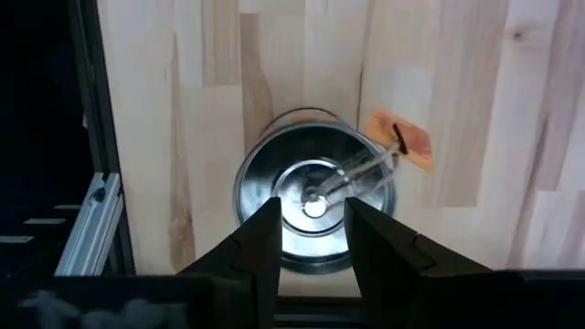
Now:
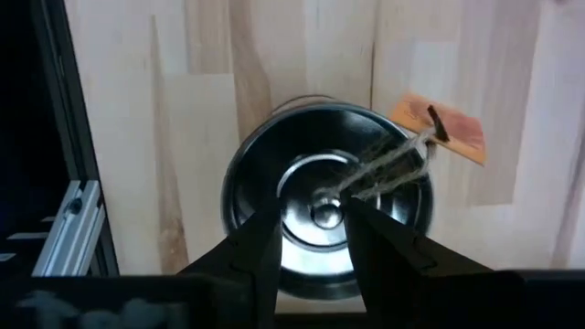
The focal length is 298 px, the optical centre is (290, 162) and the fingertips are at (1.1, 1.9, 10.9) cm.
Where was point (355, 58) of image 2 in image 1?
[345, 78]
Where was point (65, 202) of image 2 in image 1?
[90, 191]
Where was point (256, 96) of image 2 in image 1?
[260, 106]
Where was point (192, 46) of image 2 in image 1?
[207, 59]
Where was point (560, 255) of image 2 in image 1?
[516, 253]
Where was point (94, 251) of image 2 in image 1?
[114, 236]
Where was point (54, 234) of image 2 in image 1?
[81, 219]
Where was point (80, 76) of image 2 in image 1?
[109, 84]
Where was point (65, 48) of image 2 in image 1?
[97, 60]
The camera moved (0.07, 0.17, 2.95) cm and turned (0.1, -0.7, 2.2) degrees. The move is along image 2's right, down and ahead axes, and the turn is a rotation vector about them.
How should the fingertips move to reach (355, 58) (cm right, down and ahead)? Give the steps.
In image 1: (345, 78)
Lens distortion: small
Without the rotation = (345, 78) rotated by (-0.1, 0.7, -2.2) degrees = (345, 76)
Parallax in y = 76 - 58 = 18 px
Pixels from centre = 76 - 162 = -86 px
Depth = (focal length · move down - pixels from centre · move ahead) / parallax = (298 · 0.17 - (-86) · 2.95) / 18 = (50.66 - (-253.7)) / 18 = 304.36 / 18 = 16.9 cm
Right of the camera = (x - centre x) · depth / focal length = (355 - 290) · 16.9 / 298 = 3.7 cm
Down from the camera = (y - centre y) · depth / focal length = (58 - 162) · 16.9 / 298 = -5.9 cm
Offset = (right, down, depth) - fingertips = (3.7, -5.9, 16.9) - (1.1, 1.9, 10.9) = (2.6, -7.8, 6.0) cm
Would the fingertips close on that exact spot? no
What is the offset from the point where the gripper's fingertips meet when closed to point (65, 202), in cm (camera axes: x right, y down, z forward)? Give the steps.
In image 1: (90, 191)
Lens distortion: small
Without the rotation = (90, 191) rotated by (-0.1, 0.7, -2.2) degrees = (96, 199)
Parallax in x = 96 - 65 = 31 px
Pixels from centre = 96 - 290 = -194 px
Depth = (focal length · move right - pixels from centre · move ahead) / parallax = (298 · 0.07 - (-194) · 2.95) / 31 = (20.86 - (-572.3)) / 31 = 593.16 / 31 = 19.1 cm
Right of the camera ≈ -14.7 cm
Down from the camera ≈ 2.6 cm
Offset = (right, down, depth) - fingertips = (-14.7, 2.6, 19.1) - (1.1, 1.9, 10.9) = (-15.8, 0.7, 8.2) cm
Would the fingertips close on that exact spot? no
